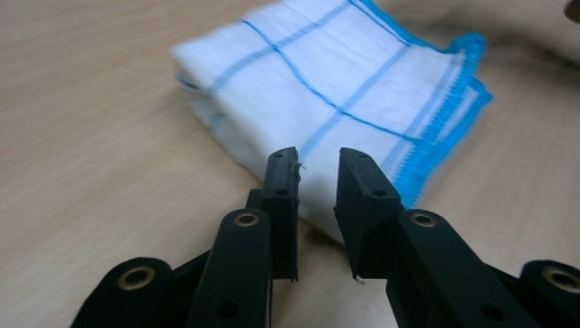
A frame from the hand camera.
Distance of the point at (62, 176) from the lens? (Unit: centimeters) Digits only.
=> 13.1
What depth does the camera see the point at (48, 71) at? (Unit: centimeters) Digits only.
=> 16.8
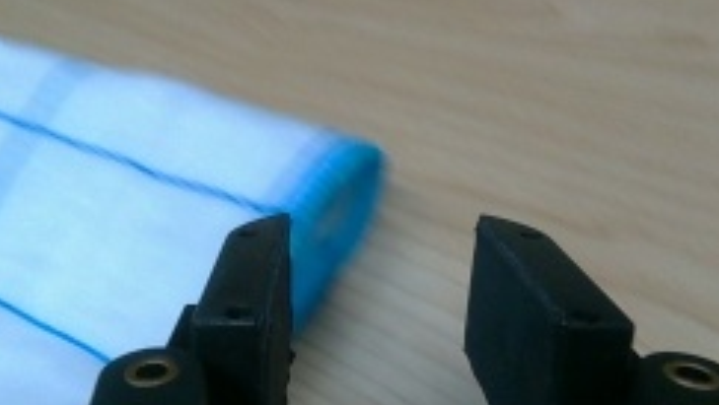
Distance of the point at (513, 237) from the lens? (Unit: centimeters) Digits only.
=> 9.6
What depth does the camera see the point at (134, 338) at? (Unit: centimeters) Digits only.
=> 14.0
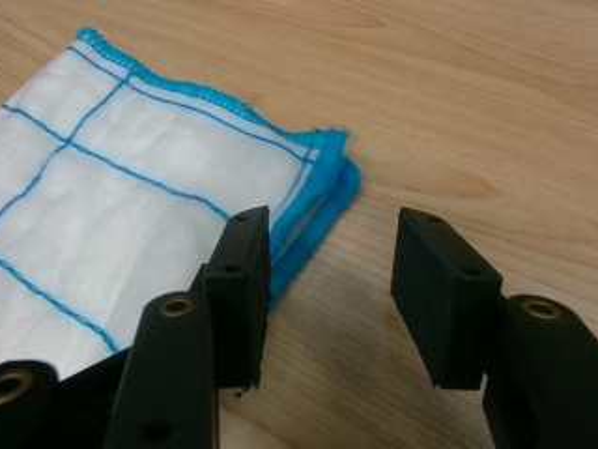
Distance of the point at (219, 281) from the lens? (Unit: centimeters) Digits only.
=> 7.1
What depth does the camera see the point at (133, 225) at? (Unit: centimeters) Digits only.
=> 12.6
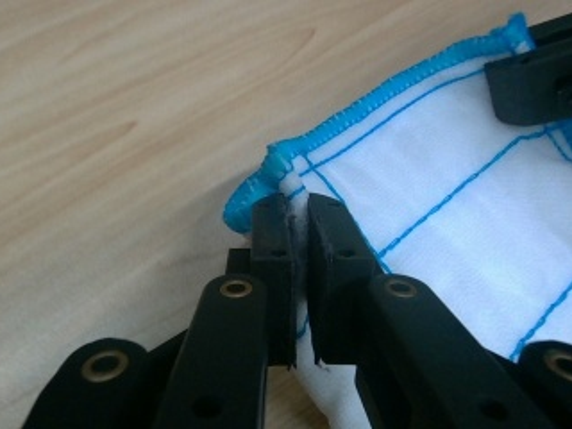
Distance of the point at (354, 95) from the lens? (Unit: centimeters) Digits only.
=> 17.3
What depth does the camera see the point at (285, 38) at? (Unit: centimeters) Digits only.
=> 18.5
